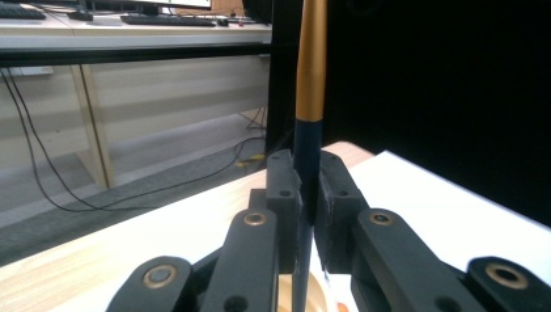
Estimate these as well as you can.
(1) Range to the spot at (174,157)?
Solution: 1.698 m
(2) How far are the spot at (9,123) and the slim black-and-gold brush near (309,97) from each other?
Solution: 1.320 m
(3) What's the extra depth of the spot at (96,55) beyond the spot at (122,281)?
Solution: 0.499 m
(4) From where the camera sits, does the slim black-and-gold brush near (309,97) lie nearer than the spot at (9,123)?
Solution: yes
(5) Give an estimate of the distance between the spot at (96,55) and the spot at (122,281).
Solution: 0.725 m
